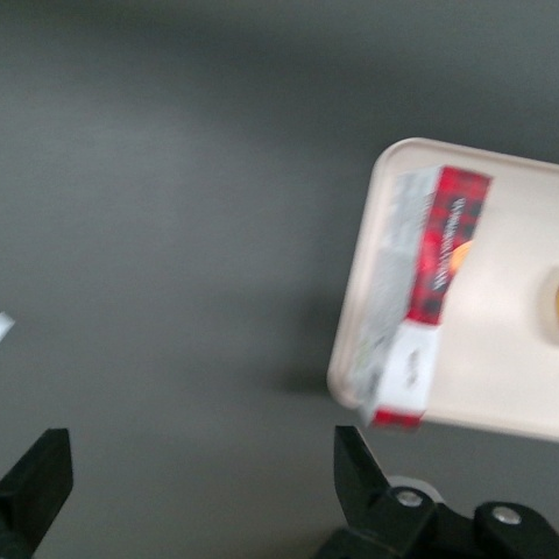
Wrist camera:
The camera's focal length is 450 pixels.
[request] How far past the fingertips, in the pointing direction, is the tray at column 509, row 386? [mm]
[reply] That'd be 288mm.
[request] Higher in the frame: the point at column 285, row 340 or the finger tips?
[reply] The point at column 285, row 340 is higher in the frame.
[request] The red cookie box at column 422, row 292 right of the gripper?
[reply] Yes.
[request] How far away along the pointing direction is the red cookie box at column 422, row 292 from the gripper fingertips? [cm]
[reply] Still 18.5cm.
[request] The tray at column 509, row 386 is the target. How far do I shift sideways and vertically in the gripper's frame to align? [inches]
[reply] Shift 11.9in to the right and 4.0in down.
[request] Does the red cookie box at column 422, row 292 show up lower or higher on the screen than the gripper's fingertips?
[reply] In the shot, the red cookie box at column 422, row 292 appears higher than the gripper's fingertips.
